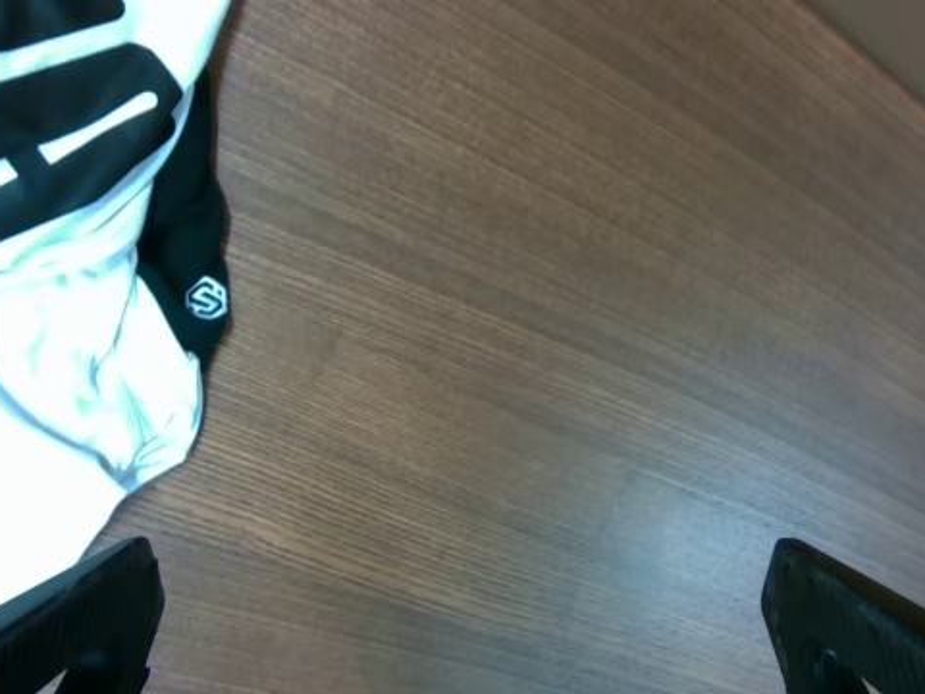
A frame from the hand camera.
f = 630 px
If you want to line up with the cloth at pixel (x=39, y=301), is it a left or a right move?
left
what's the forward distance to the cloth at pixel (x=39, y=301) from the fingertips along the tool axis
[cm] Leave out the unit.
12.9
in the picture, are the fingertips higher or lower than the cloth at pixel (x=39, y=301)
lower
